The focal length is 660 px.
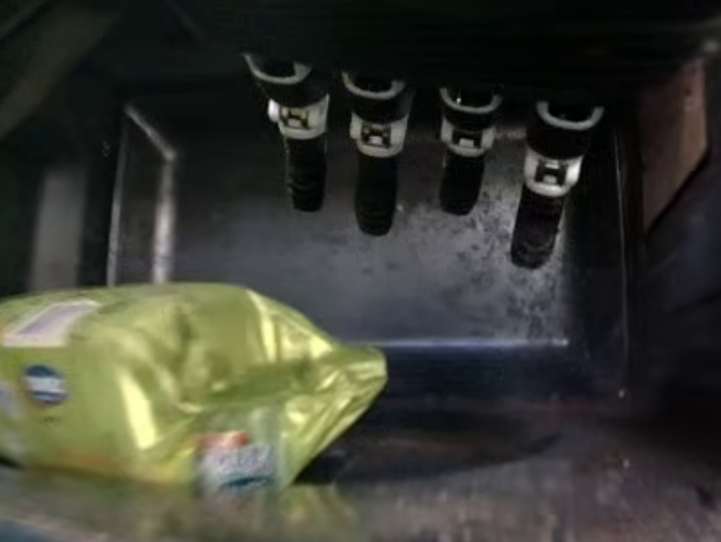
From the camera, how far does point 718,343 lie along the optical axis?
14.5 cm

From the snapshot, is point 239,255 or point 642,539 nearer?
point 642,539

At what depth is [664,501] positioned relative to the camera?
0.09m

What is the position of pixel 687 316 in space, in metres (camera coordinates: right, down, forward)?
(0.096, 0.015, 0.178)

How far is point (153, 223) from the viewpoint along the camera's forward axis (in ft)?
1.31

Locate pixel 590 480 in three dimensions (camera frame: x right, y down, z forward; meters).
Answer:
(0.042, 0.039, 0.113)

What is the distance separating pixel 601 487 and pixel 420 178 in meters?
0.27

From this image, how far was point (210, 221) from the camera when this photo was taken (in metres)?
0.40

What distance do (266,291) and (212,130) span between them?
10.6 centimetres

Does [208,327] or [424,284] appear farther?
[424,284]

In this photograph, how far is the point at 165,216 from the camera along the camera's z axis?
0.40 meters

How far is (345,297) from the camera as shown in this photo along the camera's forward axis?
0.36 meters

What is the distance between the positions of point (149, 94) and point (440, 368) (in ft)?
0.75

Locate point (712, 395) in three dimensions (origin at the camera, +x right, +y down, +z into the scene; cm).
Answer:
(8.8, 3.3, 14.9)

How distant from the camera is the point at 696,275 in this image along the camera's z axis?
0.17 meters

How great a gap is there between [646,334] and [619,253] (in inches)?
2.60

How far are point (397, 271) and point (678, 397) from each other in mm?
189

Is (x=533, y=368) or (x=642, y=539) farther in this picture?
(x=533, y=368)

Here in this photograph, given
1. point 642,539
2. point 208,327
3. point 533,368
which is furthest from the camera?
point 533,368

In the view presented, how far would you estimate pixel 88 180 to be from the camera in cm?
37.2

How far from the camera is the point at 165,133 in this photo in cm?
40.0

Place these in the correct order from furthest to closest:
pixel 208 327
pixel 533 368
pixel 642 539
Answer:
pixel 533 368 > pixel 208 327 > pixel 642 539

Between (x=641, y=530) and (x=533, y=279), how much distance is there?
10.53 inches
